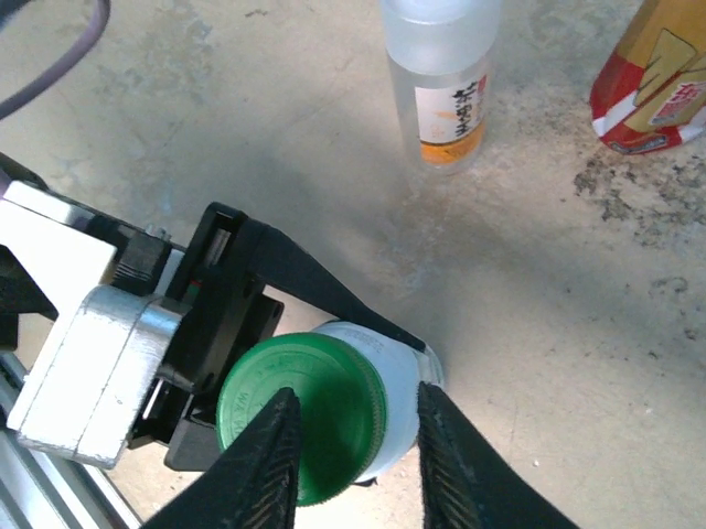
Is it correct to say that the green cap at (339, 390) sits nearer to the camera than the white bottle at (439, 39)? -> yes
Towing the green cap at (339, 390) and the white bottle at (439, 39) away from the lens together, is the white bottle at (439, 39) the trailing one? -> no
